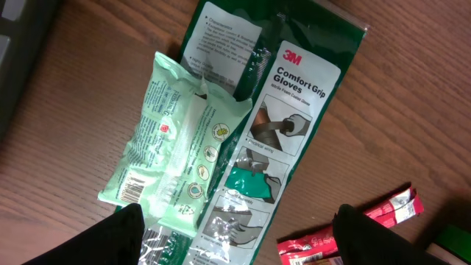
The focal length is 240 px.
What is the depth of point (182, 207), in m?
0.19
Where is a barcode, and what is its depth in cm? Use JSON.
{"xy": [131, 192], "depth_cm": 18.4}
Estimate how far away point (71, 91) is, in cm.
19.7
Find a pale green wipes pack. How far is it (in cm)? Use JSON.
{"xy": [187, 124], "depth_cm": 17.4}
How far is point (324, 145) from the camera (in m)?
0.23
